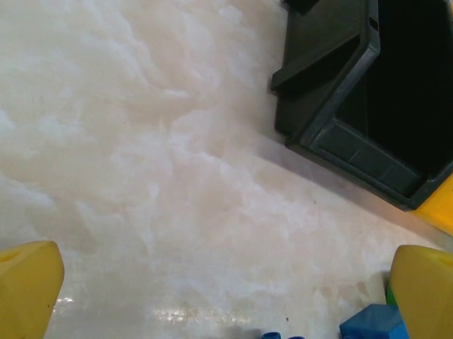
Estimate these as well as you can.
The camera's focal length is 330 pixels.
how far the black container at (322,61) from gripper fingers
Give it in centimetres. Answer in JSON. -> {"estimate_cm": 13.4}
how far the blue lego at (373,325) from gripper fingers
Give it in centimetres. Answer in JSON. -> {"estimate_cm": 14.7}
